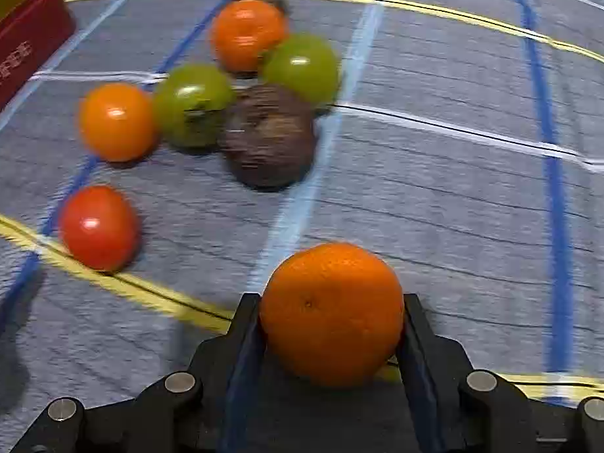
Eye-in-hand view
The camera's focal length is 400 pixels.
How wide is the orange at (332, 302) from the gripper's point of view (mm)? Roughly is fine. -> 36
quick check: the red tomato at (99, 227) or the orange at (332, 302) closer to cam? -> orange
